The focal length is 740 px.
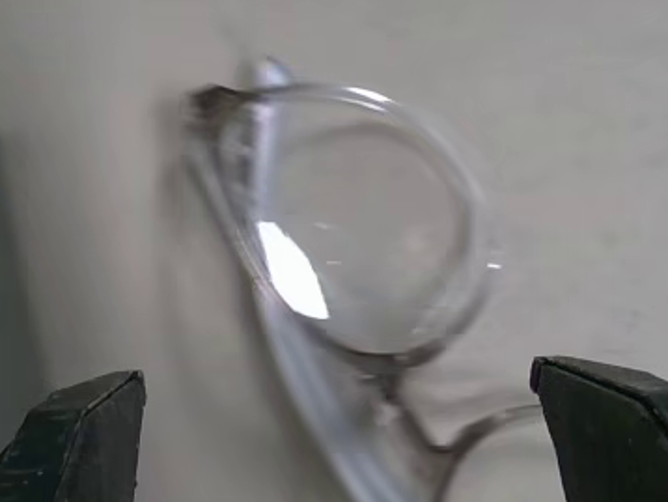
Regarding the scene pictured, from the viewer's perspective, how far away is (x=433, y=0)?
0.143m

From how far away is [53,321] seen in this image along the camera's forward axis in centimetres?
13.3

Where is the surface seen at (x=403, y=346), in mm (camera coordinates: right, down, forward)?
(12, 17, 135)

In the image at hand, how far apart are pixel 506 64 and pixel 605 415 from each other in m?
0.077

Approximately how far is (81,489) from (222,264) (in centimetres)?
7.0

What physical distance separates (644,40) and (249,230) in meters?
0.081

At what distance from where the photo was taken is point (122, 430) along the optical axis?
9.0cm

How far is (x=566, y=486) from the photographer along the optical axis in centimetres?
9.8

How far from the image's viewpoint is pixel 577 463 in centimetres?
9.4

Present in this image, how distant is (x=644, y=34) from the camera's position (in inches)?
5.66

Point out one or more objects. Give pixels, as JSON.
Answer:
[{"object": "clear thin-framed glasses", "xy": [370, 258]}]

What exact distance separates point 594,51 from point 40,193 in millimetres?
106

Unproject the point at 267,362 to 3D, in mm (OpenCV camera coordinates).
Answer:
(-12, 20, 132)

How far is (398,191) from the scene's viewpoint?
0.456 feet

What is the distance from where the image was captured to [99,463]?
7.6 cm
